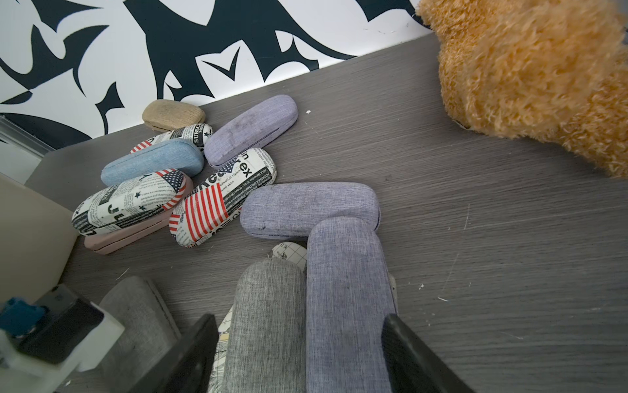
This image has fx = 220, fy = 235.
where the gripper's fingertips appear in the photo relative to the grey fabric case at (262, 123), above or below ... below
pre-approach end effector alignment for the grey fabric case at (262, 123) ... 6.1 centimetres to the left; 3.5 centimetres up
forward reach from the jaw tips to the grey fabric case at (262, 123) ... 27.2 centimetres
